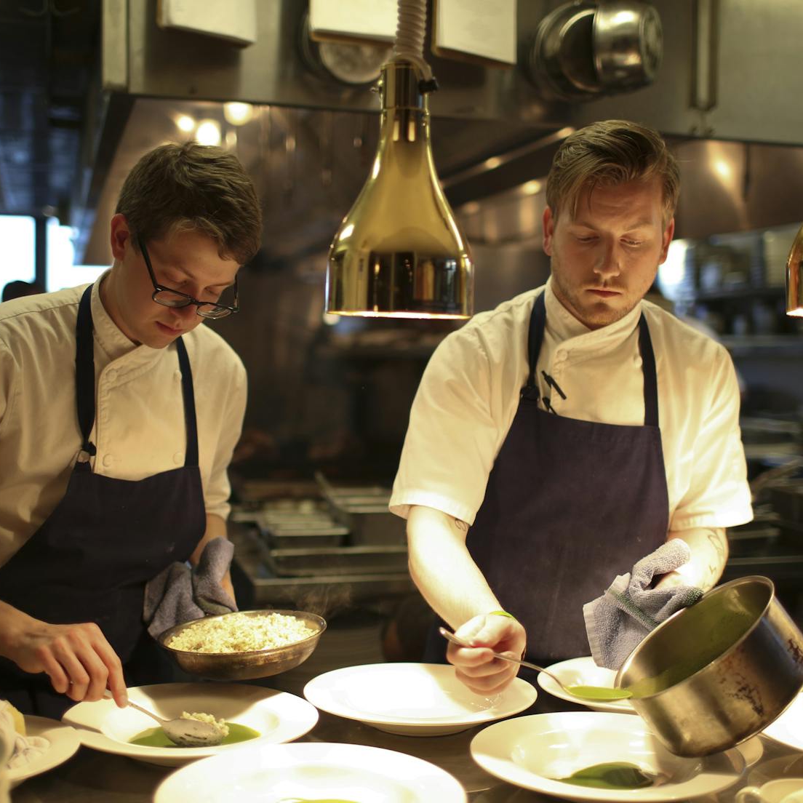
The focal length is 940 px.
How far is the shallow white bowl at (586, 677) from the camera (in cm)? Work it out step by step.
Endpoints: (536, 678), (634, 708)
Physical size ≈ 17.0 cm
Apparent size = √((634 − 536)² + (708 − 678)²) = 102 px
Distance = focal length × physical size ÷ apparent size = 940 × 17.0 ÷ 102 = 156.7 cm
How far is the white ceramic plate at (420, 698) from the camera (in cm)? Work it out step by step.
Endpoints: (305, 698), (537, 698)
Physical size ≈ 35.7 cm
Apparent size = 537 − 305 = 232 px
Distance = focal length × physical size ÷ apparent size = 940 × 35.7 ÷ 232 = 144.6 cm
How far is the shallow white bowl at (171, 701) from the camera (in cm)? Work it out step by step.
Endpoints: (62, 720), (319, 720)
Physical size ≈ 37.8 cm
Apparent size = 319 − 62 = 257 px
Distance = focal length × physical size ÷ apparent size = 940 × 37.8 ÷ 257 = 138.3 cm
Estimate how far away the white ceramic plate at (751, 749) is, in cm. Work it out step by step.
Endpoints: (740, 754), (762, 742)
Physical size ≈ 3.4 cm
Apparent size = √((762 − 740)² + (754 − 742)²) = 25 px
Distance = focal length × physical size ÷ apparent size = 940 × 3.4 ÷ 25 = 127.8 cm
